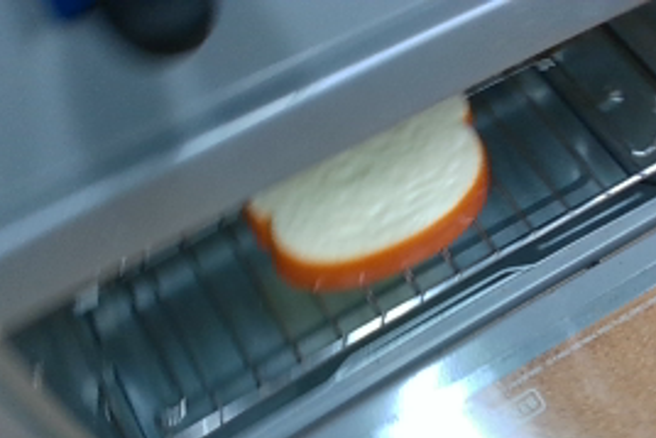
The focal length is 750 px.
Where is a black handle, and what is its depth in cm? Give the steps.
Pixel: (165, 28)
Edge pixels: (113, 26), (211, 26)
Size in the image = 211 - 113 = 98 px
Real size ~ 1.7 cm
Depth = focal length * real size / size in the image = 750 * 1.7 / 98 = 13.0 cm
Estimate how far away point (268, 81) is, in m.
0.203
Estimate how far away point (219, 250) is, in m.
0.316
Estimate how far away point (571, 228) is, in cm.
36.1
